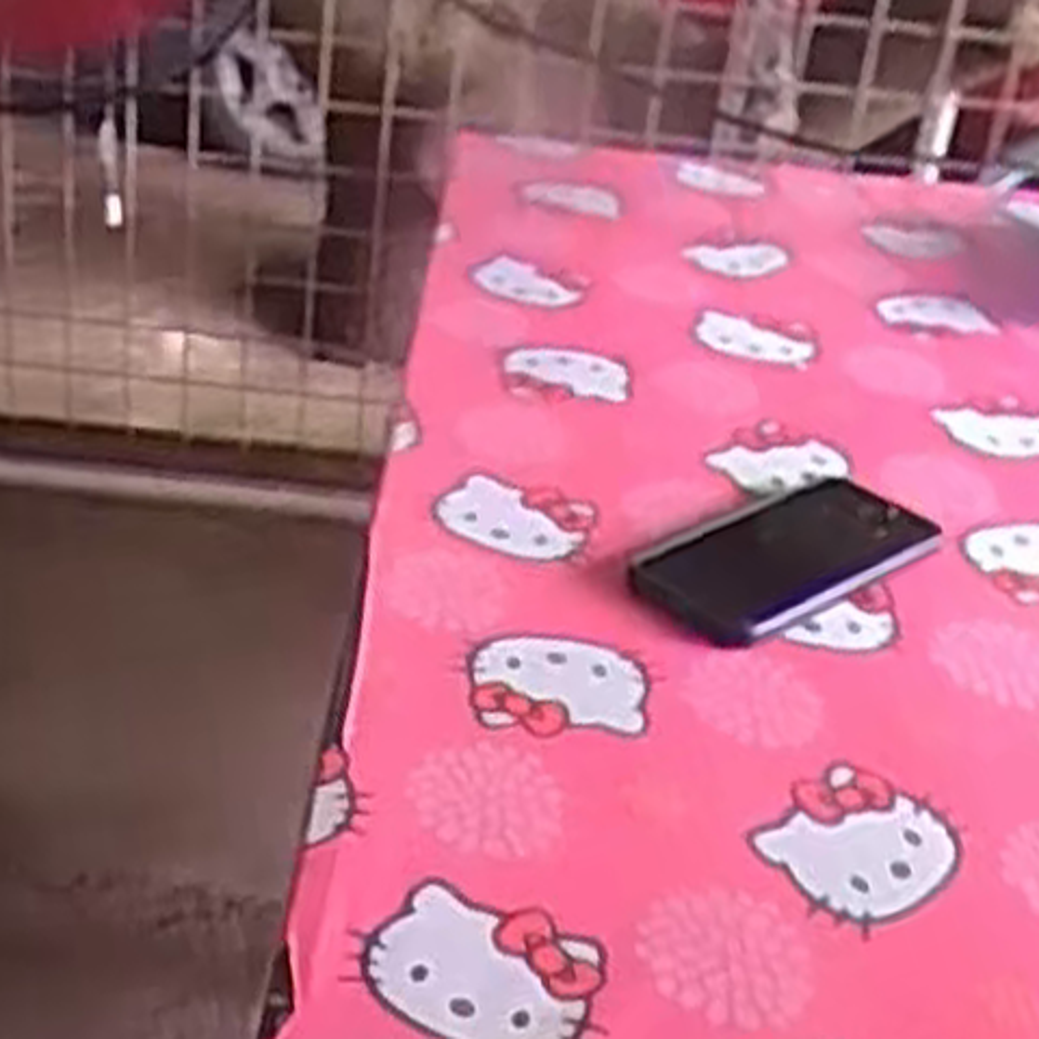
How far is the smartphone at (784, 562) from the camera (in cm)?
84.0
